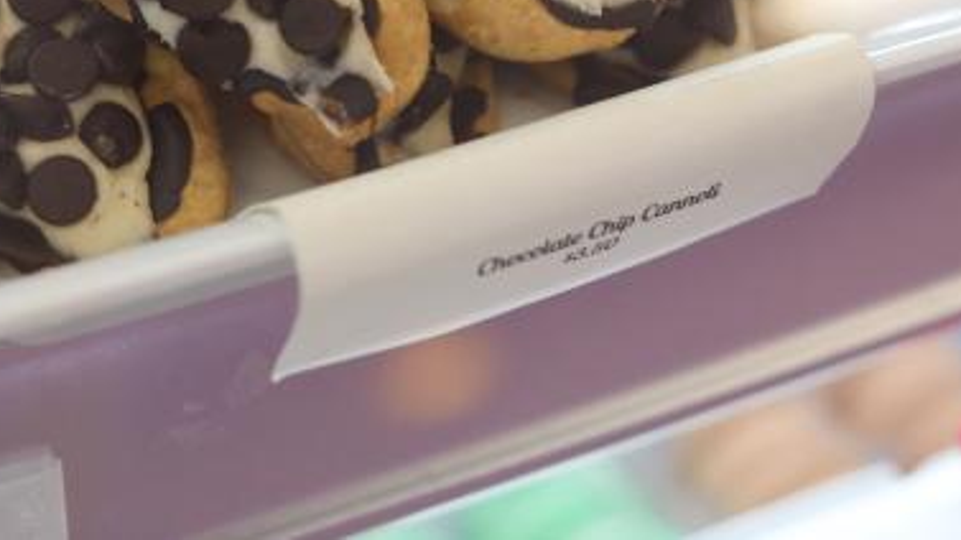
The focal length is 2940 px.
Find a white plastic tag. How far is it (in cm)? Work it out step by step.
Pixel: (564, 197)
Edge pixels: (304, 294), (870, 85)
Span in pixels = √((870 − 304)² + (294 − 85)²) = 603 px
Physical span ≈ 8.5 cm
Depth = focal length × physical span / span in pixels = 2940 × 8.5 / 603 = 41.4 cm
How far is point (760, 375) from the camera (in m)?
0.463
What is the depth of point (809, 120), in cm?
43.2
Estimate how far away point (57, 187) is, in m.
0.416
